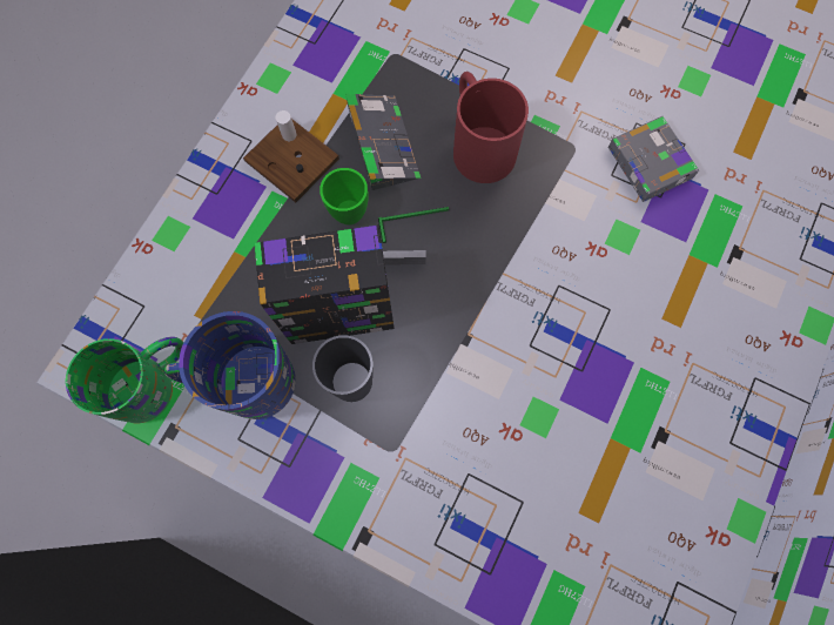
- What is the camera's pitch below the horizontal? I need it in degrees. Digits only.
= 74
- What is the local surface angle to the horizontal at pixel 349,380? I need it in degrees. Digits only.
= 0
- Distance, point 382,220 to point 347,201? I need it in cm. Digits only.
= 5
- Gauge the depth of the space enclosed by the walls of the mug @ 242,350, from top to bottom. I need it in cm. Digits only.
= 11
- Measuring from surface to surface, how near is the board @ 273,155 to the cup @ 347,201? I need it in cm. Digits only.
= 4
